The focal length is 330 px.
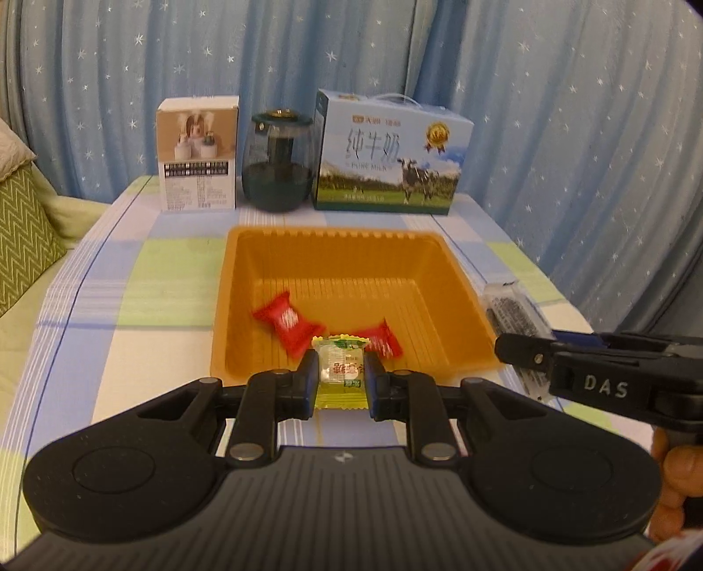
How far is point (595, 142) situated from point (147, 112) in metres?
1.306

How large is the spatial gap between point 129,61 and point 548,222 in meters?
1.305

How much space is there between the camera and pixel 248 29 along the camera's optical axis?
606mm

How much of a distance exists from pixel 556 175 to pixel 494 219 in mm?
228

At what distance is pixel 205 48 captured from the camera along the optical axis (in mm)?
637

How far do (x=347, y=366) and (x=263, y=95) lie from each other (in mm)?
786

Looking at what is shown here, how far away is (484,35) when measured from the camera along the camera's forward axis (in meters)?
0.547

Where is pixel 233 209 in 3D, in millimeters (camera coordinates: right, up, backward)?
(-192, 120, -546)

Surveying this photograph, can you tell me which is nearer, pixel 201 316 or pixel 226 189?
pixel 201 316

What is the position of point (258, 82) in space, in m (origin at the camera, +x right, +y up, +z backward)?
(-0.213, 0.491, -0.699)

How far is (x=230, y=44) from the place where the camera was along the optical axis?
2.067ft

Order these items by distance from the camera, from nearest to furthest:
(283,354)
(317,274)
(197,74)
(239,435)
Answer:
(239,435), (283,354), (317,274), (197,74)

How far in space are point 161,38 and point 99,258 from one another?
0.676 m

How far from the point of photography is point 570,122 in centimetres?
64.2

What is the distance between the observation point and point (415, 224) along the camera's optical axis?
60.2cm

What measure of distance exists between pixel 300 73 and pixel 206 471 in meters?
0.854

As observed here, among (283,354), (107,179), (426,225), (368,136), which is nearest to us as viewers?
(283,354)

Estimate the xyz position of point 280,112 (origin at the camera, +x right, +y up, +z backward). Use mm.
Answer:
(-102, 275, -488)

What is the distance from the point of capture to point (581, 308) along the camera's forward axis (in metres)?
1.008

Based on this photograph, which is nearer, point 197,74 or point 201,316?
point 201,316

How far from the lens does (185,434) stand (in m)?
0.061

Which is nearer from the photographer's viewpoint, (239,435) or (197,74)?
(239,435)

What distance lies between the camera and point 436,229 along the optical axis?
600 mm
